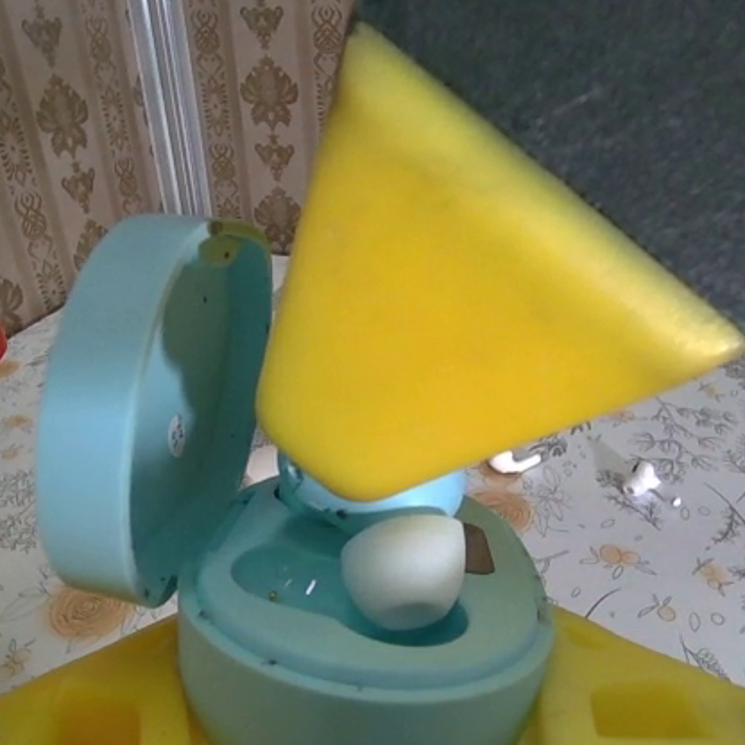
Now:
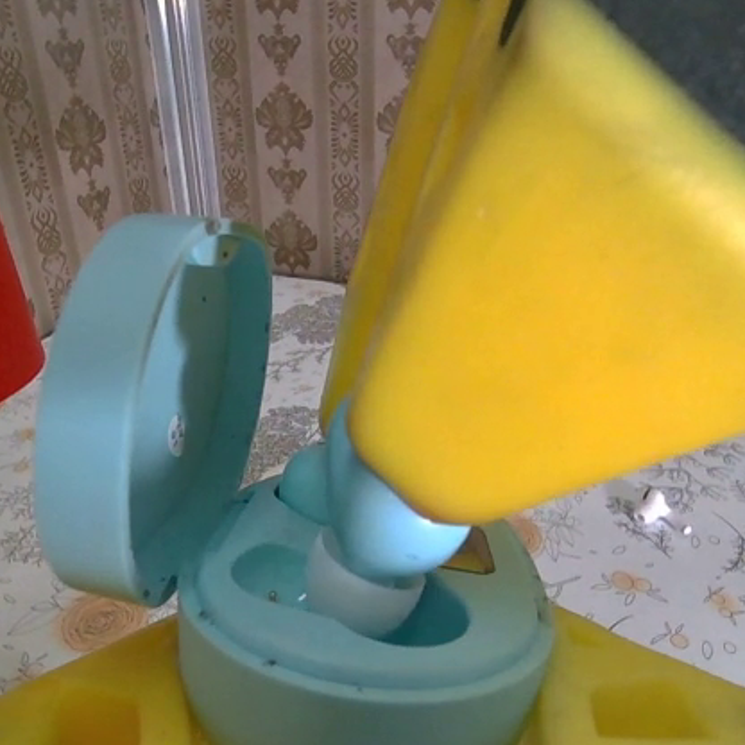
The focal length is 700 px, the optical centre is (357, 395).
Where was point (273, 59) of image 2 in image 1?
[256, 33]
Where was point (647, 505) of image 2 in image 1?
[636, 478]
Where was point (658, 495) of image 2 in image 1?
[647, 467]
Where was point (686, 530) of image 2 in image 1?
[676, 502]
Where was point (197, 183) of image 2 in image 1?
[184, 162]
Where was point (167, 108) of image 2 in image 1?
[150, 86]
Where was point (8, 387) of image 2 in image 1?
out of view
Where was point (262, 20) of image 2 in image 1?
out of view
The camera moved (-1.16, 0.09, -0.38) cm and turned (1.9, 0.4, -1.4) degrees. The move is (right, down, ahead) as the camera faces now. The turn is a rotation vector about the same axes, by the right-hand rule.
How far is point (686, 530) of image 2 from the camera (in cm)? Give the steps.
Match in image 1: (676, 502)
Lens distortion: small
Corrected for the turn = (676, 502) rotated by (-1.9, -0.4, 1.4) degrees = (669, 533)
Parallax in x = 669 - 686 = -17 px
Pixels from centre = 669 - 357 = 312 px
Depth = (focal length * move right - pixels from centre * move ahead) / parallax = (700 * (-1.16) - 312 * (-0.38)) / (-17) = (-812 - (-118.56)) / (-17) = -693.44 / (-17) = 40.8 cm
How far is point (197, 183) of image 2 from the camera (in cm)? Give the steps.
Match in image 1: (184, 162)
Lens distortion: small
Corrected for the turn = (184, 162) rotated by (-1.9, -0.4, 1.4) degrees = (186, 183)
Parallax in x = 186 - 197 = -11 px
Pixels from centre = 186 - 357 = -171 px
Depth = (focal length * move right - pixels from centre * move ahead) / parallax = (700 * (-1.16) - (-171) * (-0.38)) / (-11) = (-812 - 64.98) / (-11) = -876.98 / (-11) = 79.7 cm
